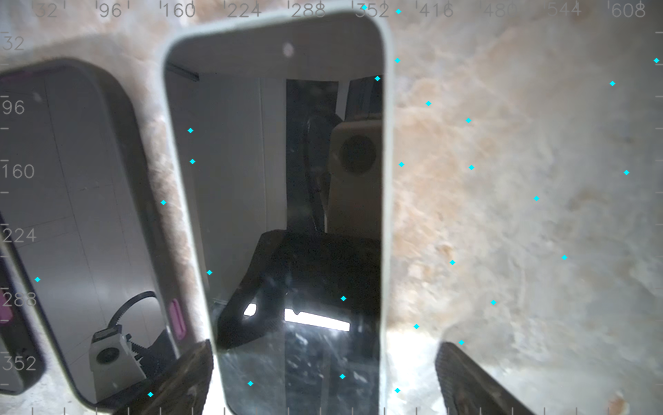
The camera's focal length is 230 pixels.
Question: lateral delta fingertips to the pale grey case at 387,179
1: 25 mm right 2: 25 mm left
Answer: 1

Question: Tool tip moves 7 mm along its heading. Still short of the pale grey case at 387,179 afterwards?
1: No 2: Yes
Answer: 2

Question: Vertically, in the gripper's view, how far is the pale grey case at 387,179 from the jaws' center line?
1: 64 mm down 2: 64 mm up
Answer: 2

